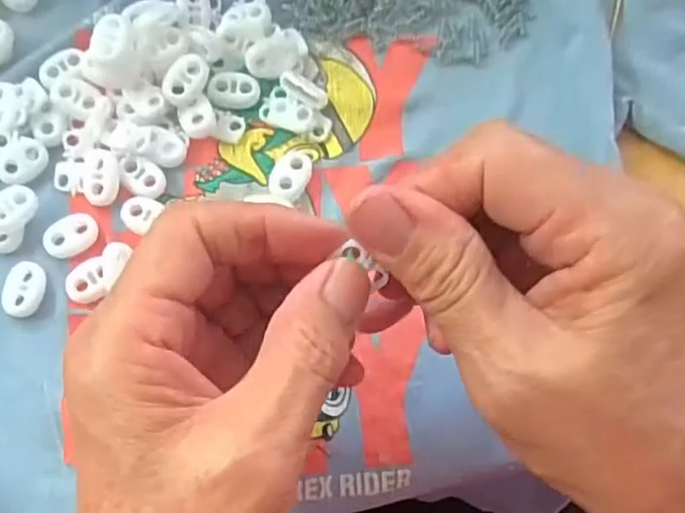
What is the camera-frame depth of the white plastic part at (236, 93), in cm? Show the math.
Edges: (206, 90), (260, 90)
Real span across the view ≈ 2.3 cm
Span in pixels = 260 - 206 = 54 px
Focal length ≈ 650 px
Distance = focal length * real span / span in pixels = 650 * 2.3 / 54 = 27.7 cm
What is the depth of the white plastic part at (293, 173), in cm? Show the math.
Edges: (300, 151), (281, 198)
Real span across the view ≈ 2.1 cm
Span in pixels = sqrt((300 - 281)^2 + (198 - 151)^2) = 51 px
Distance = focal length * real span / span in pixels = 650 * 2.1 / 51 = 26.8 cm
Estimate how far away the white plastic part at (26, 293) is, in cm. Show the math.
Edges: (23, 261), (23, 318)
Real span across the view ≈ 2.3 cm
Span in pixels = 318 - 261 = 57 px
Distance = focal length * real span / span in pixels = 650 * 2.3 / 57 = 26.2 cm
